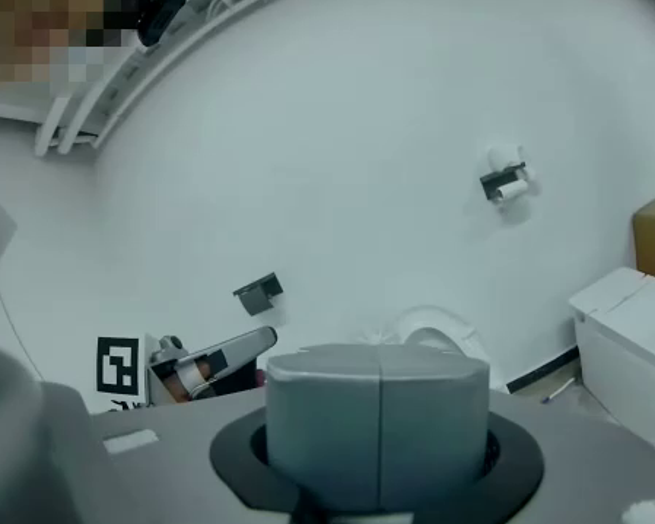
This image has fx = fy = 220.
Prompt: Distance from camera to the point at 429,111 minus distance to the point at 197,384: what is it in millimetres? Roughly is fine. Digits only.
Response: 497

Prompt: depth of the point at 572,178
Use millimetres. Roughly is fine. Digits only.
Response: 561

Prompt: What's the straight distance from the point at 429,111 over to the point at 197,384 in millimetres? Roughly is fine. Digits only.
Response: 1028

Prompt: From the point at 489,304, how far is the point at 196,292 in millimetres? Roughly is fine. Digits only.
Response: 1453

